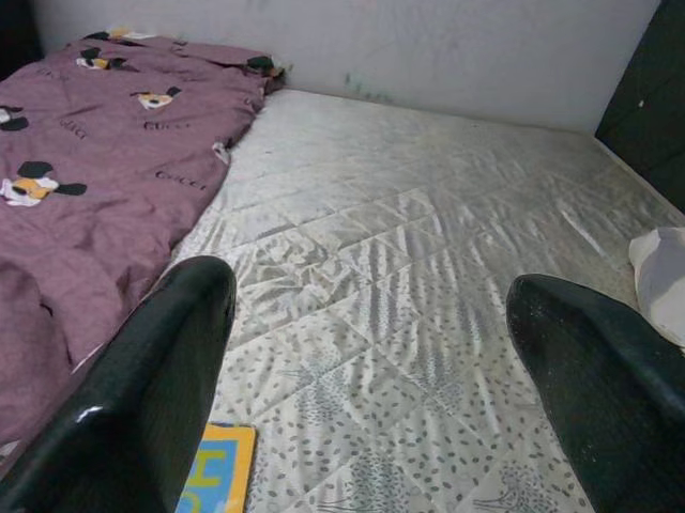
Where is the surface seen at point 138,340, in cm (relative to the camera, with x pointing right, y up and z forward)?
(-3.1, -1.3, 6.6)

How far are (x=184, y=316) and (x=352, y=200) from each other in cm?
81.0

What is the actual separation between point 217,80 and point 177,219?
2.115 feet

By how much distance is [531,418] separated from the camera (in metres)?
0.520

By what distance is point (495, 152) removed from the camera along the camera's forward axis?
46.79 inches

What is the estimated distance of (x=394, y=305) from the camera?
647 millimetres

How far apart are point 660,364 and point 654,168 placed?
1343 mm

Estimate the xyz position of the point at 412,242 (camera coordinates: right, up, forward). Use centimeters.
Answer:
(12.1, 2.5, 78.8)

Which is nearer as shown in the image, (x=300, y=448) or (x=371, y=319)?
(x=300, y=448)

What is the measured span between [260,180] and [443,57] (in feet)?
2.566

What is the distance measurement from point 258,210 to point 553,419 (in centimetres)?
75.0

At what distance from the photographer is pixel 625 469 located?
0.211ft

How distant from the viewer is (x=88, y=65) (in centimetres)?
116.9

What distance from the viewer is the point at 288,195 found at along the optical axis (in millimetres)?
858

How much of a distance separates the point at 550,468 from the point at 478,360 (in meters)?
0.150

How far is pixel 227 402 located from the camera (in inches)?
19.04

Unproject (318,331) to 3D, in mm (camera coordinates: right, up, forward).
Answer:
(-36, -102, 583)

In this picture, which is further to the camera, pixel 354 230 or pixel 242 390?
pixel 354 230

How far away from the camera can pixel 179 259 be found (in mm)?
661

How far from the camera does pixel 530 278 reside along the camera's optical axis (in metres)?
0.097

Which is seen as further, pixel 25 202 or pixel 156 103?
pixel 156 103

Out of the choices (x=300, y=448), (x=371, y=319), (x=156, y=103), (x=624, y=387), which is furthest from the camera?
(x=156, y=103)

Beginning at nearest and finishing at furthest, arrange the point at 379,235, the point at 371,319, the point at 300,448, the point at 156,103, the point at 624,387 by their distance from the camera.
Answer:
the point at 624,387
the point at 300,448
the point at 371,319
the point at 379,235
the point at 156,103
